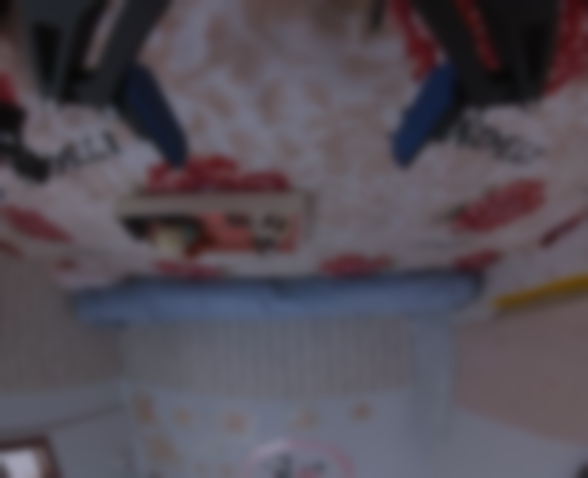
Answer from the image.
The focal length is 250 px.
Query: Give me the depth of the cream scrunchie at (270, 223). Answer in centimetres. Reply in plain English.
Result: It's about 40.2 centimeters away.
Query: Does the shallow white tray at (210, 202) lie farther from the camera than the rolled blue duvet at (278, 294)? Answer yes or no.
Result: no
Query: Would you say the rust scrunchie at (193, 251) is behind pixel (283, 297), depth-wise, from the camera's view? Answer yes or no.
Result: no
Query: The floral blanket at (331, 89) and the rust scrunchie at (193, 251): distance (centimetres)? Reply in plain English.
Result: Somewhere around 46.0 centimeters.
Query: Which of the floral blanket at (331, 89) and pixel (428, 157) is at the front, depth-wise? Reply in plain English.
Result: Should be the floral blanket at (331, 89).
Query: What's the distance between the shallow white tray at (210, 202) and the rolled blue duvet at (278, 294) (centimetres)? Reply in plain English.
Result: Around 65.7 centimeters, point to point.
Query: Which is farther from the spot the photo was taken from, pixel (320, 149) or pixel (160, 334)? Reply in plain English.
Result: Pixel (160, 334).
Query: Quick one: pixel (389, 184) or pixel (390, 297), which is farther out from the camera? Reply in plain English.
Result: I'd go with pixel (390, 297).
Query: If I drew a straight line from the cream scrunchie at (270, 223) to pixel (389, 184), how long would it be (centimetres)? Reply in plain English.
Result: About 19.6 centimeters, straight-line.
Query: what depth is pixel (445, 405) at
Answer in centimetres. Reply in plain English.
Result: Roughly 105.1 centimeters.
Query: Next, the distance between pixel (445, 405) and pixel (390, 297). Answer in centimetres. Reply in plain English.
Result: Straight line: 93.8 centimeters.
